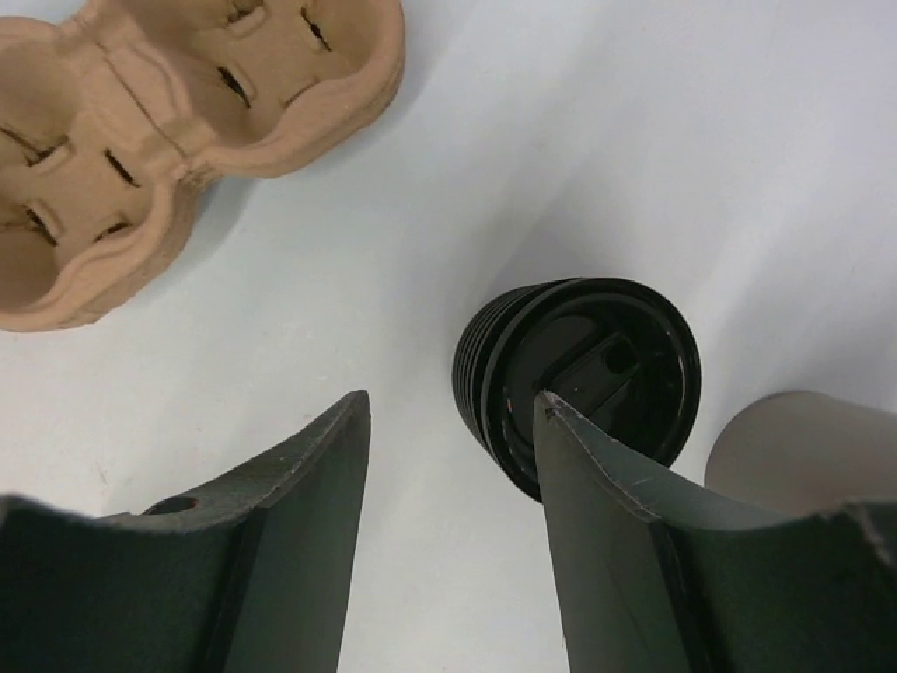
Would lining up on the black lid mean heading right? yes
Is the grey-brown cylinder at a distance of less than 6 in from the tips of the gripper fingers? no
How far does the TCP still need to travel forward to reach the level of the black lid? (Unit: inches) Round it. approximately 2 in
